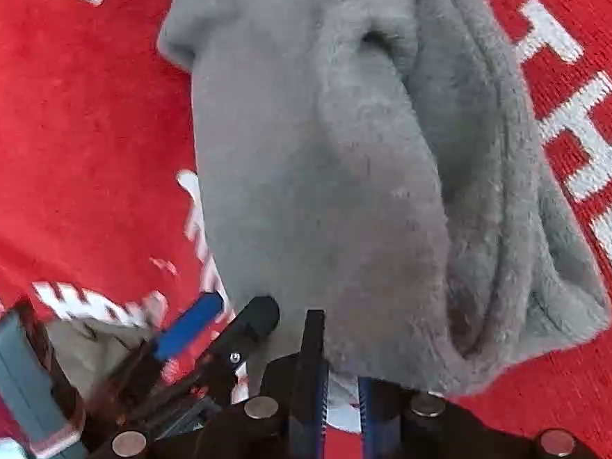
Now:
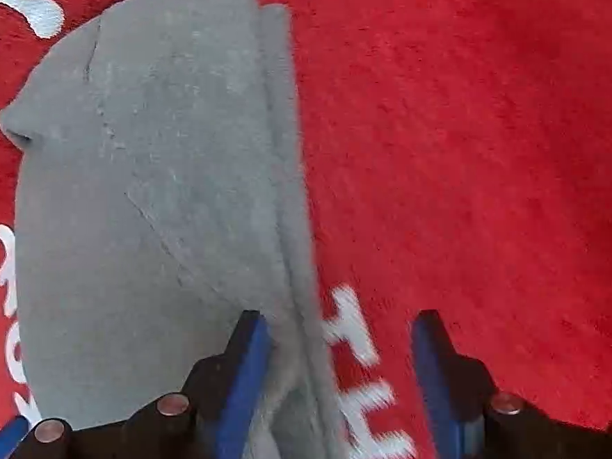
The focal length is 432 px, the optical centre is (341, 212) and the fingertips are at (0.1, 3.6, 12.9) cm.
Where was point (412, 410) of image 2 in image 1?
out of view
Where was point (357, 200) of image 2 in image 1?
out of view
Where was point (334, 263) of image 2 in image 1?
out of view
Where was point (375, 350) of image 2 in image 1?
[579, 43]
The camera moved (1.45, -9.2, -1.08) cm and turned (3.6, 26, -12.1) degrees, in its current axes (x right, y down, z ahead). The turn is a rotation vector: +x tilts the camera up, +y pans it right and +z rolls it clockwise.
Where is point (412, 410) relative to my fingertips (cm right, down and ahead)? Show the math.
In image 1: out of view, so can't triangulate
Depth by eye: about 15.4 cm
Right of the camera: about 2.8 cm
Down from the camera: about 7.7 cm
From the fingertips = (right, down, depth) - fingertips = (2.8, 7.7, 15.4) - (0.1, 3.6, 12.9) = (2.7, 4.1, 2.5) cm
If I closed now, would that point be between the fingertips? no
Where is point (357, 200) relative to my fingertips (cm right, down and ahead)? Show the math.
In image 1: out of view, so can't triangulate
Depth by eye: about 18.3 cm
Right of the camera = (x - centre x) * depth / focal length = (357 - 341) * 18.3 / 432 = 0.7 cm
Down from the camera = (y - centre y) * depth / focal length = (200 - 212) * 18.3 / 432 = -0.5 cm
From the fingertips = (right, down, depth) - fingertips = (0.7, -0.5, 18.3) - (0.1, 3.6, 12.9) = (0.6, -4.1, 5.4) cm
If I closed now, would that point be between the fingertips? no
